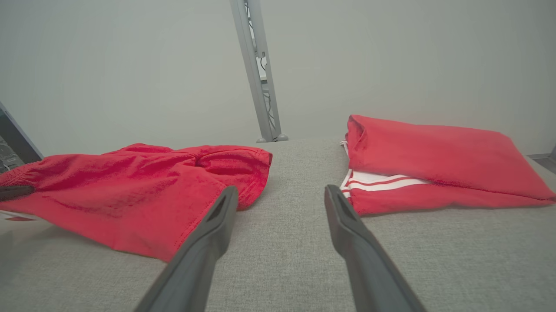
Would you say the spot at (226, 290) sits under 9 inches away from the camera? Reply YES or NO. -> YES
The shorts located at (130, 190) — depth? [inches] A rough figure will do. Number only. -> 9
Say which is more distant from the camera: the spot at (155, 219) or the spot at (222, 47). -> spot at (222, 47)
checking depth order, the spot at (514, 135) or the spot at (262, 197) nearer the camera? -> spot at (262, 197)
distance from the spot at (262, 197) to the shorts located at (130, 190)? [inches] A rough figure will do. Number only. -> 6
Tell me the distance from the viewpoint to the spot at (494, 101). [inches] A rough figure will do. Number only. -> 23
